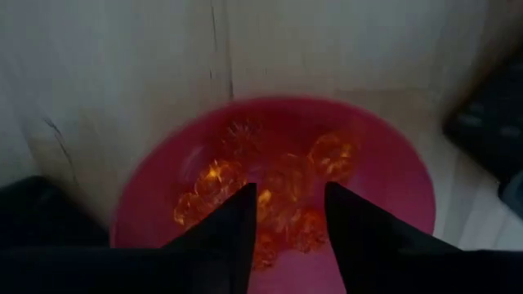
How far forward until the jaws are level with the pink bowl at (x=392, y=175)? ~0.02 meters
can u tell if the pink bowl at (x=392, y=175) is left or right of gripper right
